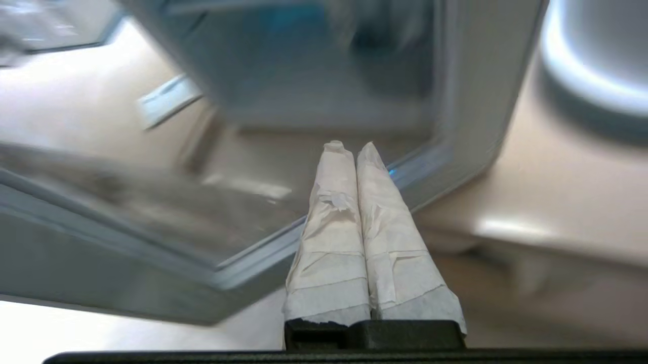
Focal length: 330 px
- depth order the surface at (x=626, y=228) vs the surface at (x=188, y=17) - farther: the surface at (x=188, y=17)
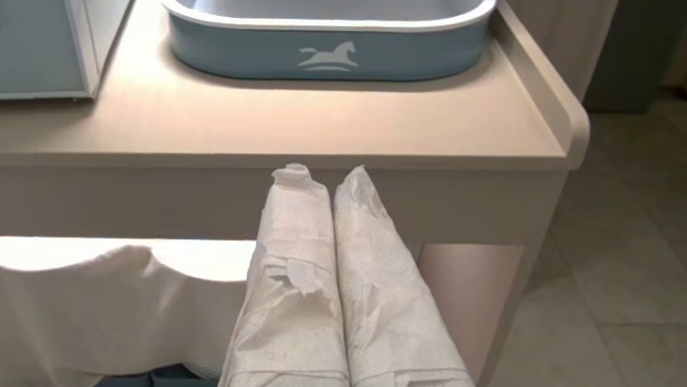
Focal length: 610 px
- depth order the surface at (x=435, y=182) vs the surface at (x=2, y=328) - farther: the surface at (x=2, y=328)
